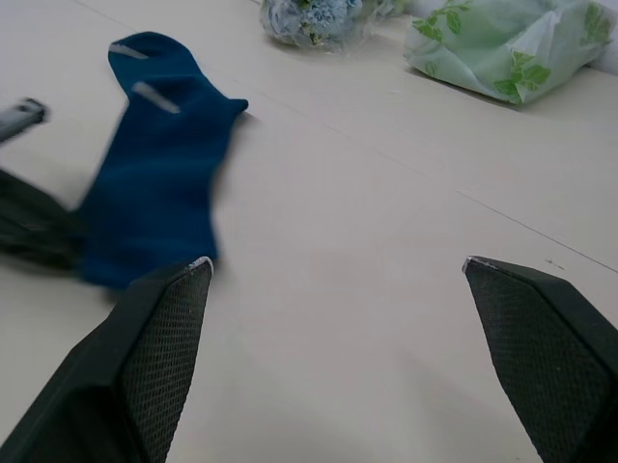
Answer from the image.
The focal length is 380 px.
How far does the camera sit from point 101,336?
62 mm.
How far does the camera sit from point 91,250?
200 mm.
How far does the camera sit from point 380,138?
322 mm.
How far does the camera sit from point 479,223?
248 mm.
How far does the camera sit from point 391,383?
144 mm.
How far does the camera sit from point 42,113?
207 mm.
